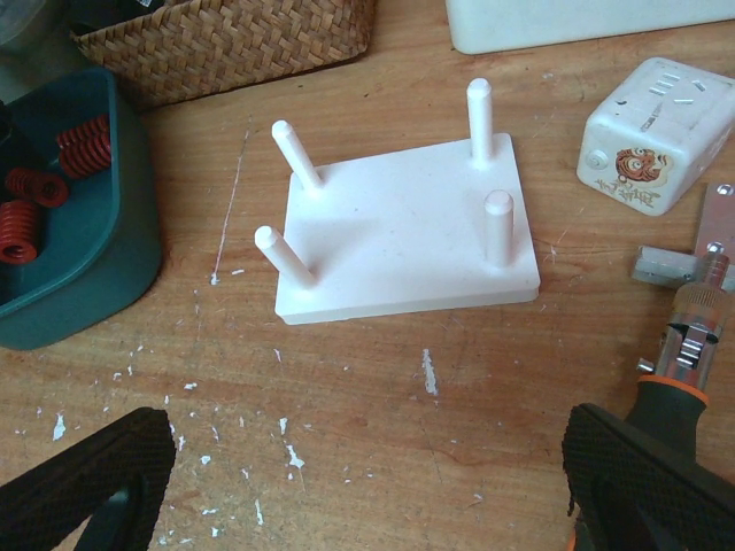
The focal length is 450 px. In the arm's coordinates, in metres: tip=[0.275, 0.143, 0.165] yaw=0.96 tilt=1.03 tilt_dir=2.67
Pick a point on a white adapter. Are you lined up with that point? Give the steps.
White adapter: at (662, 126)
Spot straight below the gripper: (444, 491)
Offset right in the image ≈ 0.130 m
Offset up in the image ≈ 0.157 m
Image right, in the arm's axes = (cos(yaw), sin(yaw)) = (cos(0.96), sin(0.96)) = (0.574, 0.819)
Image up, in the arm's axes = (-sin(yaw), cos(yaw)) = (-0.819, 0.574)
Move = offset right · image right + offset up · image up = 0.130 · (0.574, 0.819) + 0.157 · (-0.819, 0.574) = (-0.054, 0.197) m
Target = tip + move = (0.275, 0.143) + (-0.054, 0.197) = (0.221, 0.340) m
Distance to move = √((-0.054)² + 0.197²) = 0.204 m
Lined up (within 0.02 m)? 0.204 ≥ 0.02, so no
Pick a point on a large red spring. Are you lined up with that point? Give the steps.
Large red spring: at (18, 215)
Spot straight below the gripper: (444, 491)
Offset right in the image ≈ -0.348 m
Offset up in the image ≈ 0.221 m
Image right, in the arm's axes = (cos(yaw), sin(yaw)) = (cos(0.96), sin(0.96)) = (0.574, 0.819)
Image up, in the arm's axes = (-sin(yaw), cos(yaw)) = (-0.819, 0.574)
Move = offset right · image right + offset up · image up = -0.348 · (0.574, 0.819) + 0.221 · (-0.819, 0.574) = (-0.381, -0.158) m
Target = tip + move = (0.275, 0.143) + (-0.381, -0.158) = (-0.106, -0.015) m
Distance to move = √((-0.381)² + (-0.158)²) = 0.412 m
Lined up (within 0.02 m)? 0.412 ≥ 0.02, so no
